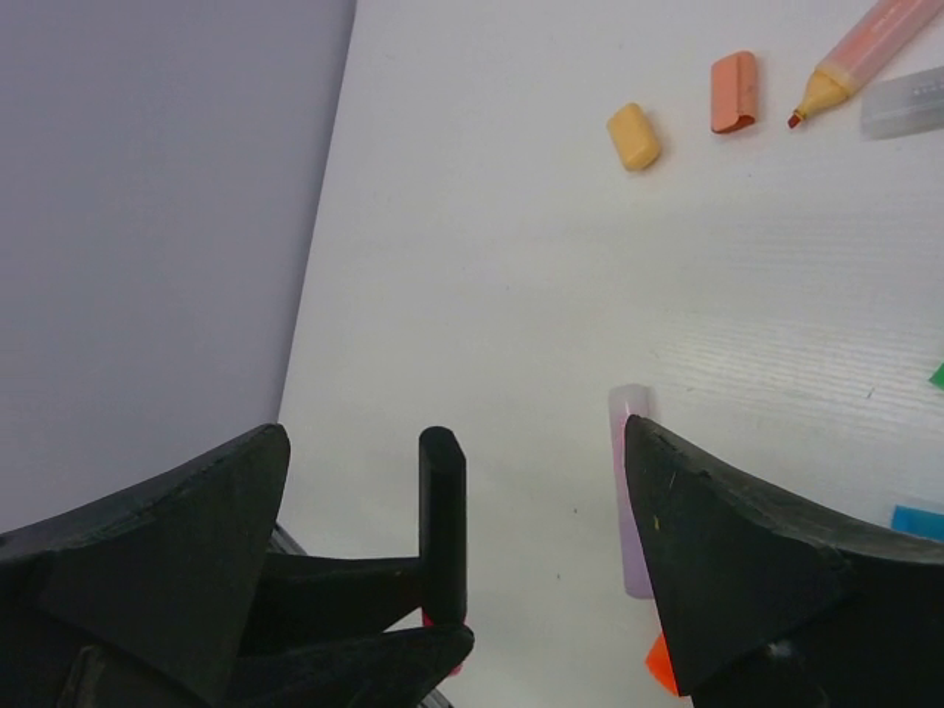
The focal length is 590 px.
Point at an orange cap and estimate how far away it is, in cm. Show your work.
Location: (732, 73)
Endpoints: (734, 53), (734, 130)
Size in the image = 130 - 53 = 77 px
Physical size ≈ 4.2 cm
Distance from the camera = focal length * physical size / size in the image = 590 * 4.2 / 77 = 32.2 cm
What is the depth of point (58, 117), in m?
0.591
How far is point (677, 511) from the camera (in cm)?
11.0
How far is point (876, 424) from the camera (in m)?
0.250
